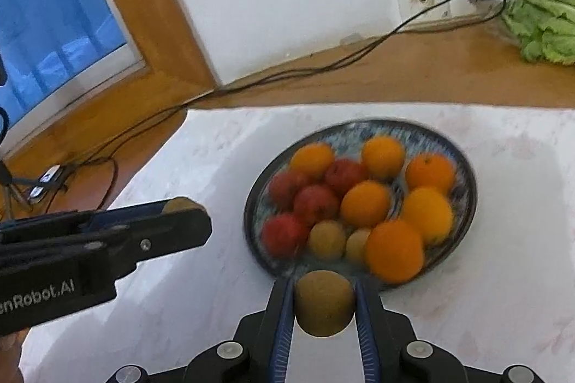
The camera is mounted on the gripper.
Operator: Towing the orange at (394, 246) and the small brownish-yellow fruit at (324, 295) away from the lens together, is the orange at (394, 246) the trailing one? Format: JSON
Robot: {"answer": "no"}
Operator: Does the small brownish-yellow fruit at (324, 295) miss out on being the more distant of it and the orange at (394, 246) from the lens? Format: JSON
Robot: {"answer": "yes"}
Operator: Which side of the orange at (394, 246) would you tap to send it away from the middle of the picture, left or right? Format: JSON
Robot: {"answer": "left"}
